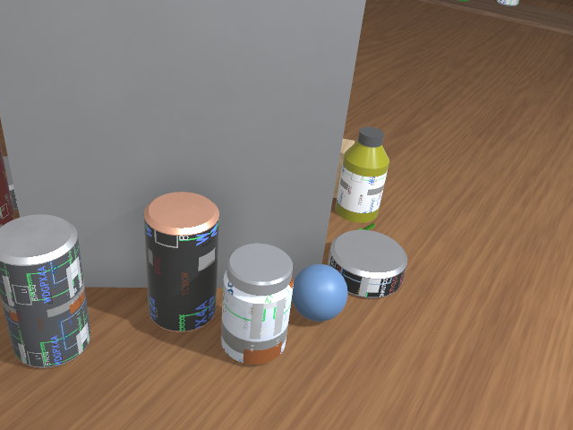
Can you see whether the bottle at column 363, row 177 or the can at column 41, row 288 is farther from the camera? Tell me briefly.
Farther: the bottle

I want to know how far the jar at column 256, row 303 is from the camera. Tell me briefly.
47.6 cm from the camera.

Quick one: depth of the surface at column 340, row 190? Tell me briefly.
Roughly 73.0 cm from the viewpoint.

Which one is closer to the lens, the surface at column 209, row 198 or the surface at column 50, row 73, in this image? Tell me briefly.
The surface at column 50, row 73, it seems.

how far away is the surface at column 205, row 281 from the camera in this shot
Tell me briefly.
Approximately 52.2 cm.

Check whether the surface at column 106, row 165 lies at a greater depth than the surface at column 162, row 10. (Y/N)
Y

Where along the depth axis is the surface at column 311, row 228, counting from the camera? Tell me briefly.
About 57.4 cm from the camera.

